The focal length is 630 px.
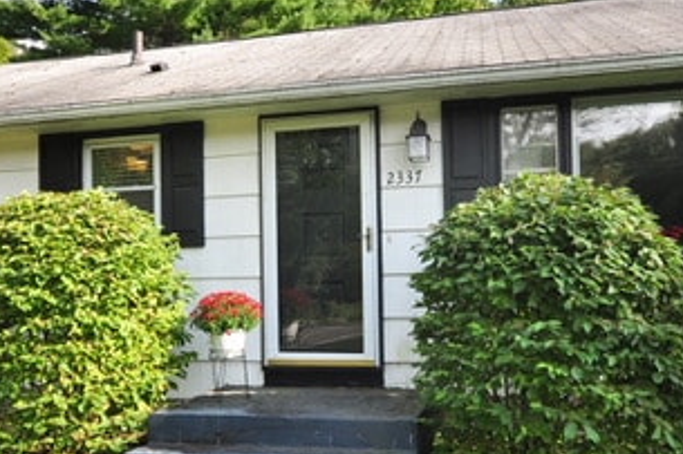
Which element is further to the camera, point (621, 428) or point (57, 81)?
point (57, 81)

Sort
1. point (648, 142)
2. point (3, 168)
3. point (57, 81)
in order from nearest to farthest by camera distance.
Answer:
point (648, 142) < point (3, 168) < point (57, 81)

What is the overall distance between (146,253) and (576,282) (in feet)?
8.97

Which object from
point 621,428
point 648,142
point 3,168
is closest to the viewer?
point 621,428

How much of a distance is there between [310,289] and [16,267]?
6.83ft

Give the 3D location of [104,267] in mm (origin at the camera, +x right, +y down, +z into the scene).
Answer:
(-1524, 267, 4044)

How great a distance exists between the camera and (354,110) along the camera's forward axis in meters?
4.96

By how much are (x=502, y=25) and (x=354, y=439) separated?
4387 millimetres

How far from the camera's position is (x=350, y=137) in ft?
16.4

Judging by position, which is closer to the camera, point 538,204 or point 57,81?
point 538,204

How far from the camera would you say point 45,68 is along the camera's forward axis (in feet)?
26.4

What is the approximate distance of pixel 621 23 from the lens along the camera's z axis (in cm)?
550

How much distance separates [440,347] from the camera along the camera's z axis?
3.51 meters

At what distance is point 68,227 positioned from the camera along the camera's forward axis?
409 centimetres

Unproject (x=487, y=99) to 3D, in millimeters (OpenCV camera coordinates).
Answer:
(1072, -928, 4723)

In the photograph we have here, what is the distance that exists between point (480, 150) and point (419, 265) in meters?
0.95

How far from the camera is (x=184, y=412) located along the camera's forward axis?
417cm

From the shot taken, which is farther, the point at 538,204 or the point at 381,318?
the point at 381,318

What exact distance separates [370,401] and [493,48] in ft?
9.66

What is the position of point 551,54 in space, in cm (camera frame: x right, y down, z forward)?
(148, -120, 453)

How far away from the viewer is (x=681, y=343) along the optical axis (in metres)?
3.24

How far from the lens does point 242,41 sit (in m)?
7.77

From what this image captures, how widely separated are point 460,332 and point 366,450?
1.00m
